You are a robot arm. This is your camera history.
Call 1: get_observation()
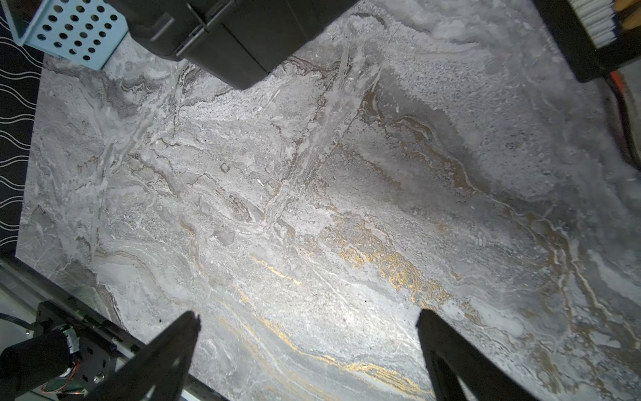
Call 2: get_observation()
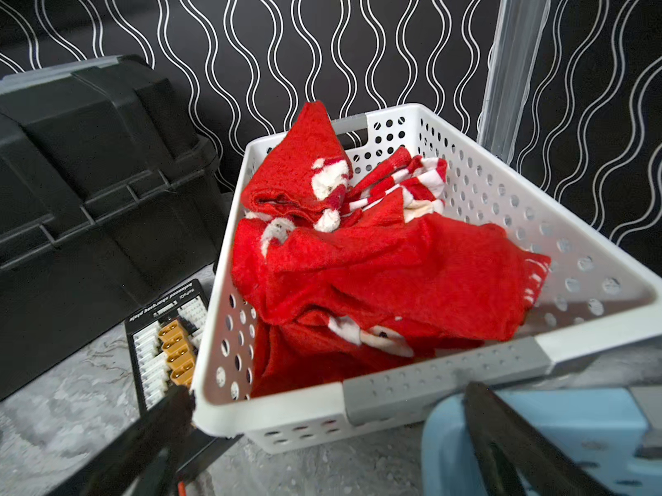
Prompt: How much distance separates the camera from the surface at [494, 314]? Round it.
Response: 11 cm

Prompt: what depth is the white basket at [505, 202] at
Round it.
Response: 21 cm

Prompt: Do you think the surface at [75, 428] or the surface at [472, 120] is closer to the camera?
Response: the surface at [75, 428]

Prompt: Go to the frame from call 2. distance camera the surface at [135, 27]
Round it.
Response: 33 cm

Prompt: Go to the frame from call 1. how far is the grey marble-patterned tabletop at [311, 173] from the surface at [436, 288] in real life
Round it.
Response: 15 cm

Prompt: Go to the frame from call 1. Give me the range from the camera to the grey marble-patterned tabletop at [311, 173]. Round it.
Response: 24 cm

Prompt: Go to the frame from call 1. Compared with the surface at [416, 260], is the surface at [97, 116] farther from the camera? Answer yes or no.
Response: yes

